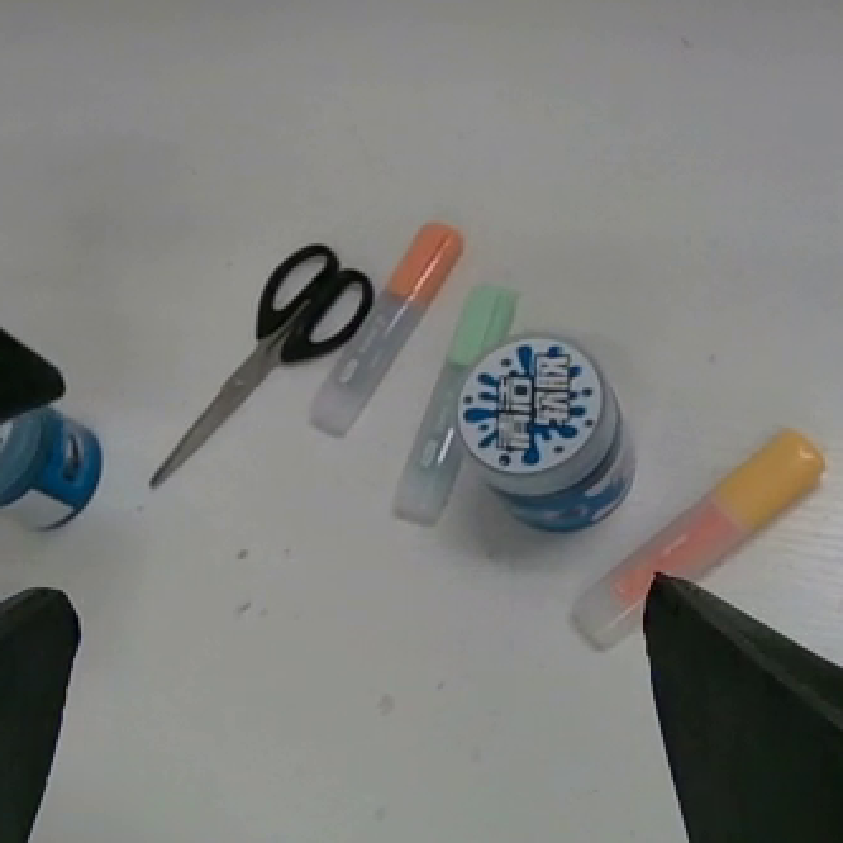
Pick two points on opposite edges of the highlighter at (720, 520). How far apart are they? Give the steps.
Physical size ~ 12.0 cm
Edge pixels: (583, 631), (814, 446)
Size in pixels = sqrt((814 - 583)**2 + (631 - 446)**2) = 296 px
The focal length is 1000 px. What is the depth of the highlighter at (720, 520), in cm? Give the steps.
Depth = focal length * physical size / size in pixels = 1000 * 12.0 / 296 = 40.5 cm
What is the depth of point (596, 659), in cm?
42.0
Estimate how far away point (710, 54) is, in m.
0.501
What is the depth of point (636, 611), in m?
0.414
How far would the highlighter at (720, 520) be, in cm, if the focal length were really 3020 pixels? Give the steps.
Depth = focal length * physical size / size in pixels = 3020 * 12.0 / 296 = 122.4 cm
